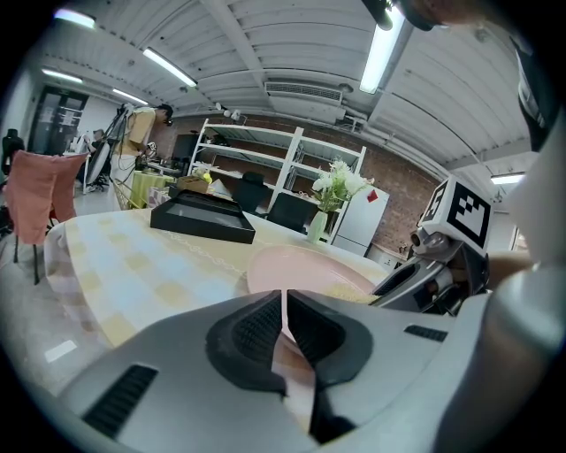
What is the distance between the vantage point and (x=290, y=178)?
7.804ft

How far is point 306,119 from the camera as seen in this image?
6.915 ft

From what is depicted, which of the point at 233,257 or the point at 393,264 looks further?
the point at 393,264

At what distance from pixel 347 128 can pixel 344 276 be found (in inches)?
106.96

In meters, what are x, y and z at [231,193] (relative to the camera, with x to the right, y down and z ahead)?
(-0.986, -0.626, 2.437)

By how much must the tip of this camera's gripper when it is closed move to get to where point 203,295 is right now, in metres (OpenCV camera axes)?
(-0.098, 0.026, 0.020)

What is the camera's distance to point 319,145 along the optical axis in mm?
1749

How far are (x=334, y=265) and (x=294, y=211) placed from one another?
1.434m

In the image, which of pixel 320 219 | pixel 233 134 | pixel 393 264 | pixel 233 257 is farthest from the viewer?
pixel 233 134

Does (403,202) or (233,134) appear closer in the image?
(403,202)

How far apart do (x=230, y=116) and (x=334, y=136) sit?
2.062 metres

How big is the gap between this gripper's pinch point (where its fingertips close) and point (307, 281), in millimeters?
135

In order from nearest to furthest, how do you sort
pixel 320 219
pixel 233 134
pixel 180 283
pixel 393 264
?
pixel 180 283
pixel 320 219
pixel 393 264
pixel 233 134

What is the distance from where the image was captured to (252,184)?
1814mm

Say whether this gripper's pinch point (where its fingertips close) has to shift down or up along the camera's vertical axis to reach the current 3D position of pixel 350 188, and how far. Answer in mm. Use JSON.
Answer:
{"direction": "up", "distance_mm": 165}

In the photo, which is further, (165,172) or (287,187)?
(165,172)

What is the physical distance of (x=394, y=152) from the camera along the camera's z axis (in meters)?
1.844

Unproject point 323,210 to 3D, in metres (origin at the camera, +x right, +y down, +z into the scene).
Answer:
(0.152, -0.059, 0.486)

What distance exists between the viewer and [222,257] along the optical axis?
0.718 ft

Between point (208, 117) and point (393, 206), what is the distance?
473.1 cm

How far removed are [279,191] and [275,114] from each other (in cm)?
177.7

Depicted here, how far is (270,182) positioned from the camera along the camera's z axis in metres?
2.499

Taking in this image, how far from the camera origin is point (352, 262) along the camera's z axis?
438 mm

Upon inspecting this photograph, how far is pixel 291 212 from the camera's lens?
1.701 metres

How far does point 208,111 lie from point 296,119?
236.2cm

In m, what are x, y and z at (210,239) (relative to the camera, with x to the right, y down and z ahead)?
(-0.150, 0.028, 0.260)

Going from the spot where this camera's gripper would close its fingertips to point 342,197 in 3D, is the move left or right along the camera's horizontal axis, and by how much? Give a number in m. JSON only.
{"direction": "right", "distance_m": 0.183}
